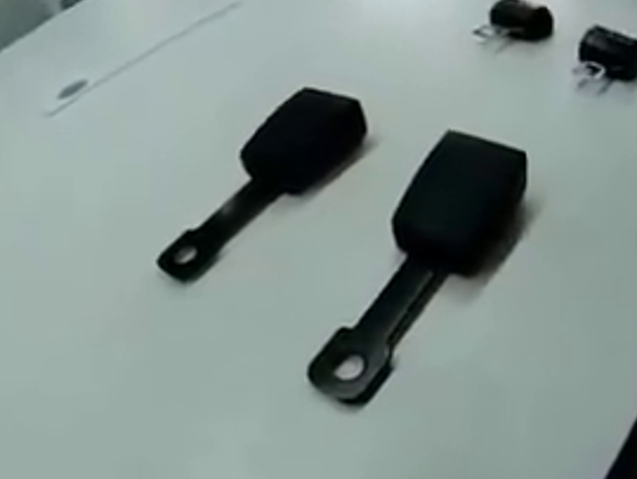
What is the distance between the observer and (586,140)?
28.9 centimetres

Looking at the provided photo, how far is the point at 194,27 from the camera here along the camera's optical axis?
55.7cm

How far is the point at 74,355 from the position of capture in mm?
242

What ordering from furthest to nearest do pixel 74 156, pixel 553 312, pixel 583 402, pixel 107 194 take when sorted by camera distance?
pixel 74 156 > pixel 107 194 > pixel 553 312 > pixel 583 402

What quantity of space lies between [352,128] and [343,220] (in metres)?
0.07

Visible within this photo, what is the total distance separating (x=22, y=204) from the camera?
1.185ft

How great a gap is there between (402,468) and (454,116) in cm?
23.4

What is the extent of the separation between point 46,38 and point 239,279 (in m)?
0.75

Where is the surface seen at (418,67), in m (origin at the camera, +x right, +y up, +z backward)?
(0.083, 0.137, -0.381)

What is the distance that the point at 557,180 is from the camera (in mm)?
268

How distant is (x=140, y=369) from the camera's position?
0.754 ft

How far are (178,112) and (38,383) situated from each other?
257mm

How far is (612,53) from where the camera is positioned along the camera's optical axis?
32.8cm

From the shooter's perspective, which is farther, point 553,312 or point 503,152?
point 503,152

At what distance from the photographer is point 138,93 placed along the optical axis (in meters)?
0.45

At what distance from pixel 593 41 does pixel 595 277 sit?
0.23 metres

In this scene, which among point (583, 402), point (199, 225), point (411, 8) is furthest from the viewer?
point (411, 8)

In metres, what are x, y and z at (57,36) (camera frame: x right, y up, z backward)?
(-0.434, 0.359, -0.726)

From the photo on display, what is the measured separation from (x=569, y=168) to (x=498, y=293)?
0.11 m

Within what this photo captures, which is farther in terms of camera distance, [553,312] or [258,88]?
[258,88]

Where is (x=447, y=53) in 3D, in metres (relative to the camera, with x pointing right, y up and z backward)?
(0.111, 0.156, -0.392)

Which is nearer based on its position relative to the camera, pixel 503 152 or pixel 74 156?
pixel 503 152

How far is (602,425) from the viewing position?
17.0 cm
